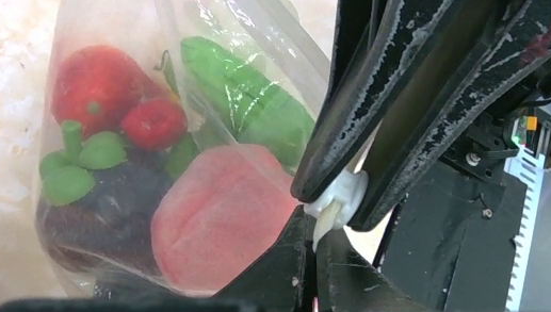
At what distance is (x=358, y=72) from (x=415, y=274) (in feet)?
1.009

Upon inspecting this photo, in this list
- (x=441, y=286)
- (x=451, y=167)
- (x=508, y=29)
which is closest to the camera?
(x=508, y=29)

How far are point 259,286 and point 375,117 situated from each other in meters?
0.039

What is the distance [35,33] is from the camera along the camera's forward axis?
37.5cm

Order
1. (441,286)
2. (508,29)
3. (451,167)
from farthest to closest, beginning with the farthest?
(451,167)
(441,286)
(508,29)

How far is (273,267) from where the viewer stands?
9.4cm

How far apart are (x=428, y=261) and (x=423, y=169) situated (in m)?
0.304

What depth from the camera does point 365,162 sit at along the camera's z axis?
103 mm

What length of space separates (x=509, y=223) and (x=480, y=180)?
0.154 ft

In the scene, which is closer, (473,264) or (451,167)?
(473,264)

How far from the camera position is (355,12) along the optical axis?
0.390 ft

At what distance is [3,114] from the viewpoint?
1.116 ft

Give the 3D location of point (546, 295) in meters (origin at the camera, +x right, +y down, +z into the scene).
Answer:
(0.239, 0.124, 0.384)

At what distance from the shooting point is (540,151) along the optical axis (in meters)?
0.462

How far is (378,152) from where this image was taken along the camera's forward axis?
3.90 inches

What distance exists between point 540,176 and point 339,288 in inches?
17.57

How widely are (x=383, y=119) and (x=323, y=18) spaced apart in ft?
1.274

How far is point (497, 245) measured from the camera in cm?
39.1

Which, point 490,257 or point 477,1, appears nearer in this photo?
point 477,1

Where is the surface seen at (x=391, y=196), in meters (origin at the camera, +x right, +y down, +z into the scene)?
(0.026, 0.009, 0.099)

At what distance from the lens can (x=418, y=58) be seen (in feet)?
0.273

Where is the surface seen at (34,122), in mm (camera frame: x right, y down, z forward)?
(-172, -24, 343)

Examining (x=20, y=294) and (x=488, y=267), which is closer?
(x=20, y=294)
